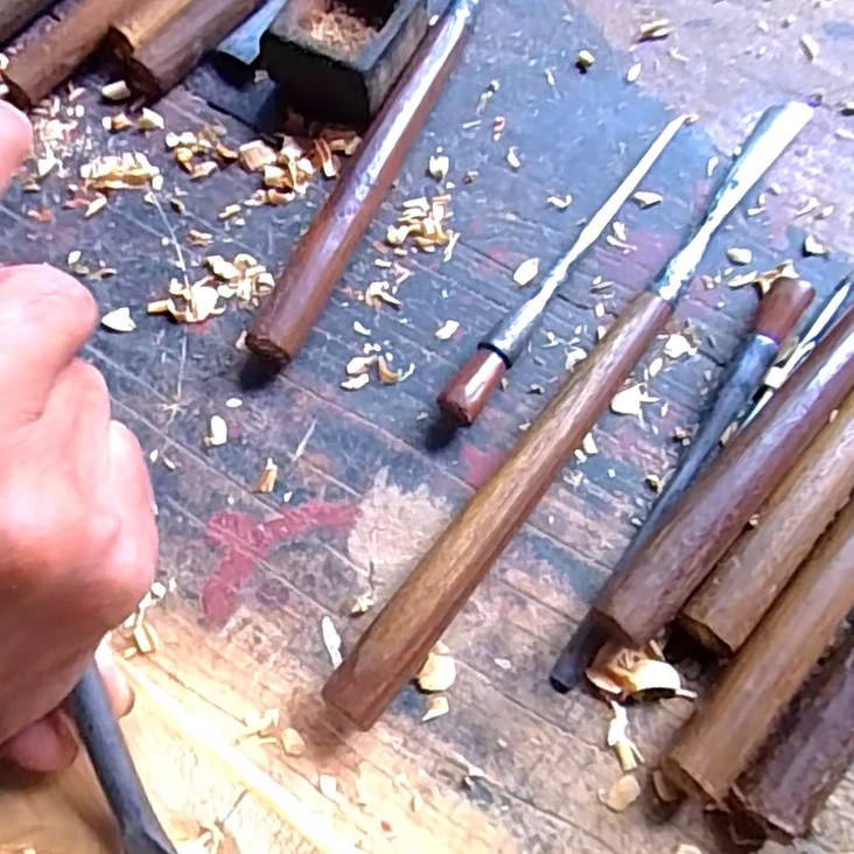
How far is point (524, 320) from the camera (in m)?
0.26
